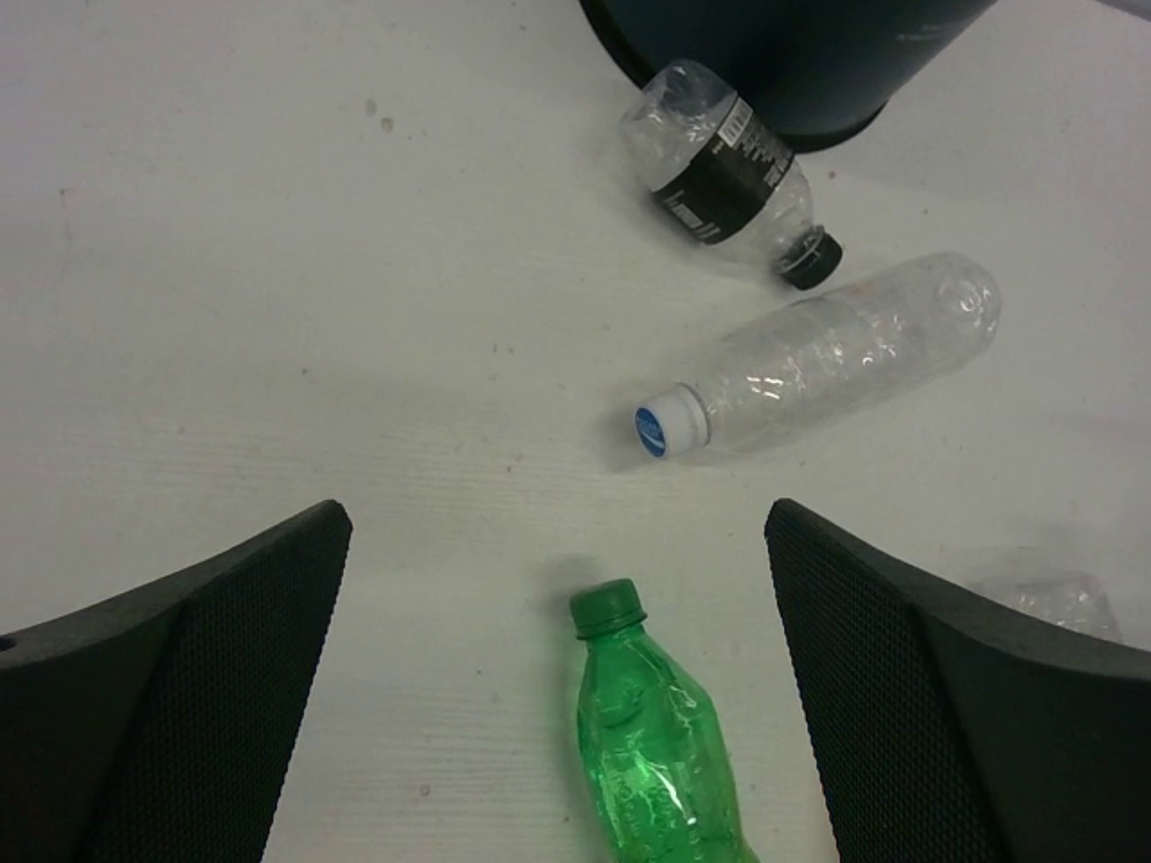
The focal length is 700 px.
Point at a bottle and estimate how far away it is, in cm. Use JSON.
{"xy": [653, 750], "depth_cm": 28.4}
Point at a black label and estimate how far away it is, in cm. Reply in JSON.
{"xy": [729, 180], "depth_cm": 33.3}
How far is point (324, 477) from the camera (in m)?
0.306
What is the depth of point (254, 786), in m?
0.112
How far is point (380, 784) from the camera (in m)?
0.291
